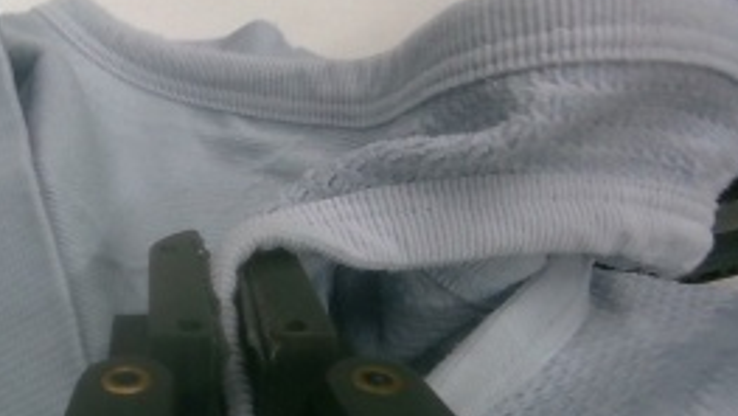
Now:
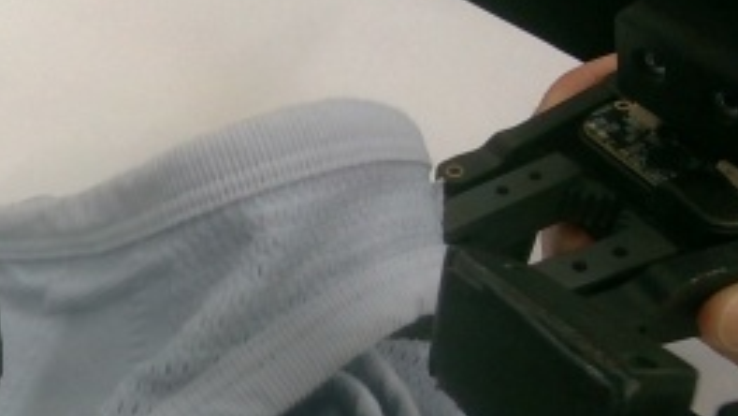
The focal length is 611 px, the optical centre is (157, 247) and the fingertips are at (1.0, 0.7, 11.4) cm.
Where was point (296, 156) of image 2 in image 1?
[610, 28]
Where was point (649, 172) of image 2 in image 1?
out of view
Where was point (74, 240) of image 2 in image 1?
[334, 108]
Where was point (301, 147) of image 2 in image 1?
[623, 19]
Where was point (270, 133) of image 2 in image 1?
out of view
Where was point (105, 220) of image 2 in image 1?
[377, 92]
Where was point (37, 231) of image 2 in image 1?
[289, 91]
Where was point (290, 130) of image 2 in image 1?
out of view
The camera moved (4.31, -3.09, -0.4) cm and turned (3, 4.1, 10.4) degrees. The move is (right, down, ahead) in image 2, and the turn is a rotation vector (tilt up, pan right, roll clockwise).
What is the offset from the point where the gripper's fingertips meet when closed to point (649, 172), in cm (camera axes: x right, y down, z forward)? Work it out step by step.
Same point in image 1: out of view, so can't triangulate
Depth ≈ 15.5 cm
Right of the camera = (x - centre x) · depth / focal length = (649 - 157) · 15.5 / 611 = 12.5 cm
Down from the camera = (y - centre y) · depth / focal length = (172 - 247) · 15.5 / 611 = -1.9 cm
From the fingertips = (right, down, depth) - fingertips = (12.5, -1.9, 15.5) - (1.0, 0.7, 11.4) = (11.5, -2.6, 4.1) cm
Between the fingers? no
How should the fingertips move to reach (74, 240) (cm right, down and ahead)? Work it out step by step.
Same point in image 1: (334, 108)
Lens distortion: small
Corrected for the turn = (334, 108) rotated by (-3, -4.1, -10.4) degrees = (262, 118)
Disparity in x = 262 - 74 = 188 px
Pixels from centre = 262 - 157 = 105 px
Depth = (focal length · move right - pixels from centre · move ahead) / disparity = (611 · 4.31 - 105 · (-0.4)) / 188 = (2633.41 - (-42)) / 188 = 2675.41 / 188 = 14.2 cm
Right of the camera = (x - centre x) · depth / focal length = (74 - 157) · 14.2 / 611 = -1.9 cm
Down from the camera = (y - centre y) · depth / focal length = (240 - 247) · 14.2 / 611 = -0.2 cm
From the fingertips = (right, down, depth) - fingertips = (-1.9, -0.2, 14.2) - (1.0, 0.7, 11.4) = (-2.9, -0.9, 2.8) cm
Between the fingers? no
